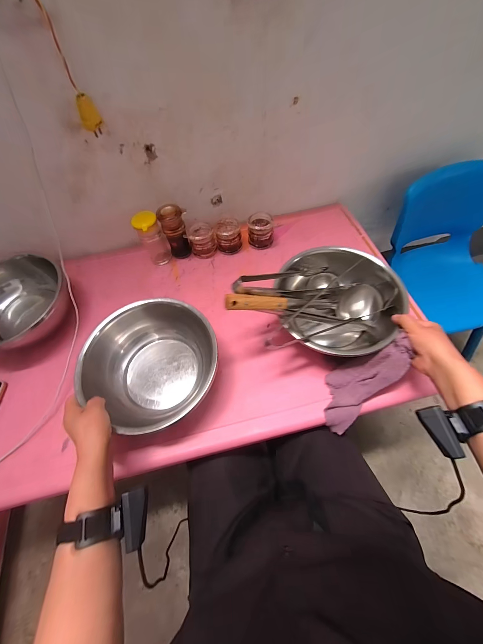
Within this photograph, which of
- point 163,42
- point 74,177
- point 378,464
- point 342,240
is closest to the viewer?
point 163,42

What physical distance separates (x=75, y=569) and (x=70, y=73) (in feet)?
2.36

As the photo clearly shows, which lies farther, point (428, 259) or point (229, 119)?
point (428, 259)

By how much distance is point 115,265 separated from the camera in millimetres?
731

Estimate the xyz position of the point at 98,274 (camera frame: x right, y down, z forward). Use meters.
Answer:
(-0.390, -0.129, 0.707)

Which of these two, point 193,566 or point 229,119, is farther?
point 229,119

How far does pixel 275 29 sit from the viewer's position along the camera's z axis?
442 millimetres

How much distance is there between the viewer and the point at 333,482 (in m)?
0.47

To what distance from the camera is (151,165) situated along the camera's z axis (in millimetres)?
593

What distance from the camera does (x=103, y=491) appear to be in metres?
0.36

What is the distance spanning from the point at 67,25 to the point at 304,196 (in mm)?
577

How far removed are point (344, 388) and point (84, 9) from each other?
0.75 metres

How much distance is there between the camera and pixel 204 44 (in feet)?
1.45

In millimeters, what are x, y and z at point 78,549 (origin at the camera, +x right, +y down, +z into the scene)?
(-197, 274, 312)

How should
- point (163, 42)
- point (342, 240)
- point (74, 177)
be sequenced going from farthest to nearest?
1. point (342, 240)
2. point (74, 177)
3. point (163, 42)

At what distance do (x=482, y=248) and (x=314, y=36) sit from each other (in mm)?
1247

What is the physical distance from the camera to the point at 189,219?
73.3 centimetres

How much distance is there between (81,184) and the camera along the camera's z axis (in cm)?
59.2

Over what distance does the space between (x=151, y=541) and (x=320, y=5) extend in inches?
52.96

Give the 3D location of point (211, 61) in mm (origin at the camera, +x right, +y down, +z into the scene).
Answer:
(-53, -462, 458)

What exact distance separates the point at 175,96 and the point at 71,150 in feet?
0.79

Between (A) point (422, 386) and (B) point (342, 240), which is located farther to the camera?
(B) point (342, 240)

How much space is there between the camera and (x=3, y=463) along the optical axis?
494 millimetres
